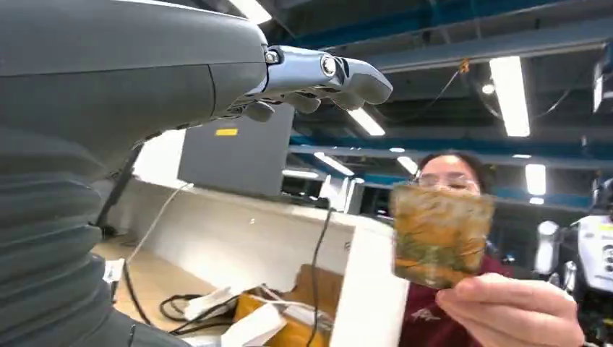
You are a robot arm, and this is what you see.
depth of the spot at pixel x=575, y=286
No need to be exact.
Answer: 4 ft
which one closer to camera, the spot at pixel x=590, y=309 or the spot at pixel x=313, y=316?
Answer: the spot at pixel x=313, y=316
In this picture, how far from the camera is the spot at pixel x=579, y=290? No need to be exact.
Answer: 4 ft
How far from the spot at pixel x=579, y=290 is the spot at pixel x=313, y=316? No need to be exact.
Answer: 4 ft
